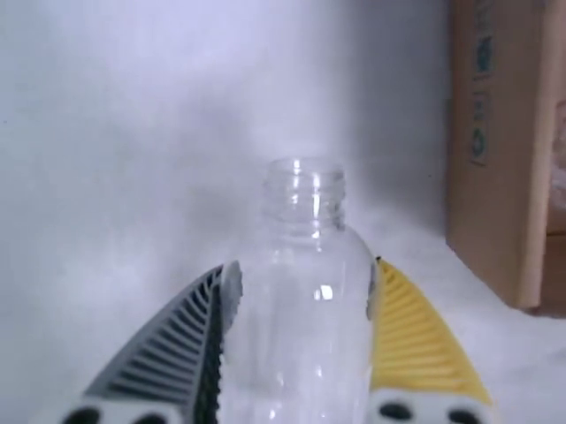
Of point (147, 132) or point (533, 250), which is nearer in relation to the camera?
point (533, 250)

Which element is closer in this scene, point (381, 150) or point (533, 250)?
point (533, 250)

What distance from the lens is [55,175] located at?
6.07 inches

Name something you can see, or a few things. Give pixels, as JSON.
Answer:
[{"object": "open-necked clear bottle", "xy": [305, 300]}]

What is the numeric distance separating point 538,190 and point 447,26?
75mm

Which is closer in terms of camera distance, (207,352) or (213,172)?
(207,352)

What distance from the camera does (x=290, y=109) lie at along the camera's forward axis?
143mm

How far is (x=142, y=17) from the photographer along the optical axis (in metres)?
0.140

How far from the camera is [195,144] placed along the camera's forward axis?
5.84 inches

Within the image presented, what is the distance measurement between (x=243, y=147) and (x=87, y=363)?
115 mm

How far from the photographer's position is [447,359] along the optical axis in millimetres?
89

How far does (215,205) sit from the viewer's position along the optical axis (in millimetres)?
153

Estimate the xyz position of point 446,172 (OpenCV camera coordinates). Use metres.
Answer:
(0.057, -0.014, 0.143)

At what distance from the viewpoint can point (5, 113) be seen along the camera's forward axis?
0.491 ft

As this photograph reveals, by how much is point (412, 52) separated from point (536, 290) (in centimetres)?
8.6

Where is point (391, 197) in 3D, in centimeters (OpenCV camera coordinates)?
(3.9, -0.6, 14.6)

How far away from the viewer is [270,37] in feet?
0.453

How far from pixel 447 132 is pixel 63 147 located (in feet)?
0.463
